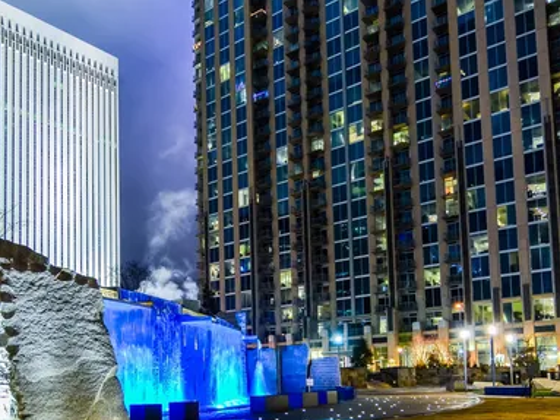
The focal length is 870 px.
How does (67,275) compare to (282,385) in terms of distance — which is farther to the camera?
(282,385)

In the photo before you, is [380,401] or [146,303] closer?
[146,303]

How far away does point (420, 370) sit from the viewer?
71241mm

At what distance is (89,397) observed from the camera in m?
15.8

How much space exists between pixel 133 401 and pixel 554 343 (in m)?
64.8

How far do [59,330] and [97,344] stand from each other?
0.84 m

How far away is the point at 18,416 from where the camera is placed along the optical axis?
1501cm

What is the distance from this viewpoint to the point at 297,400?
83.4ft

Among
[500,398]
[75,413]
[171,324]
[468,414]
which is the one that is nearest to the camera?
[75,413]

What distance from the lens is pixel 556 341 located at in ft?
264

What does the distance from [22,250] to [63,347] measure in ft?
8.45

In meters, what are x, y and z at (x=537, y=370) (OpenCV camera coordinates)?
(16.24, 10.15, 55.74)

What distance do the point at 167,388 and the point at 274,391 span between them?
1106 cm

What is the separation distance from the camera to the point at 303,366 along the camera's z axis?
37.1 metres

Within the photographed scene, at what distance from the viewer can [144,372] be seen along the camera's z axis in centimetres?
2407

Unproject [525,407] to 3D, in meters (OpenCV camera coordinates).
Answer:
(7.16, 5.75, 25.76)

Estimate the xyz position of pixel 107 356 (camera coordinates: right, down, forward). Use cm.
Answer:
(-328, 278, 1655)

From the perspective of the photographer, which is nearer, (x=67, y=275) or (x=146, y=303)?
(x=67, y=275)

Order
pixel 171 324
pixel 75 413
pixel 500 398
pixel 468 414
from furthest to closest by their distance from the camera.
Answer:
1. pixel 500 398
2. pixel 171 324
3. pixel 468 414
4. pixel 75 413

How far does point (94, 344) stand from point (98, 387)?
2.88 feet

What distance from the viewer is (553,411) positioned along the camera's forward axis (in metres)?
23.0

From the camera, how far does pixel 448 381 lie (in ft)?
165

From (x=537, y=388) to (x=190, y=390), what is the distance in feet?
54.2
